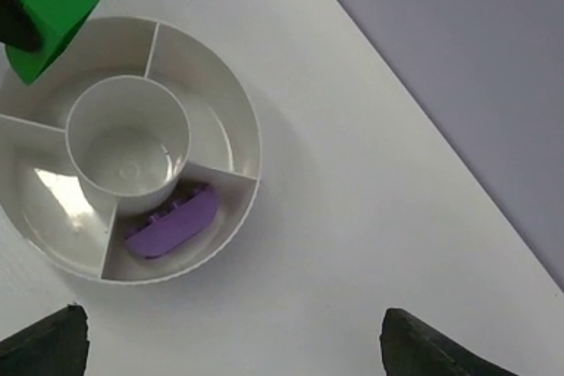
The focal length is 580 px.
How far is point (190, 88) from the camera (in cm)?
38.6
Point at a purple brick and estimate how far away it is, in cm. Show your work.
Location: (171, 222)
Edges: (129, 252), (219, 201)
Span in pixels = sqrt((219 - 129)^2 + (252 - 201)^2) = 103 px
Actual span: about 6.2 cm
Depth = focal length * actual span / span in pixels = 580 * 6.2 / 103 = 34.9 cm
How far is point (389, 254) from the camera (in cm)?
44.3
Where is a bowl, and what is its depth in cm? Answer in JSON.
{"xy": [244, 121], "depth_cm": 34.5}
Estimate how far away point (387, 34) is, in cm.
43.5
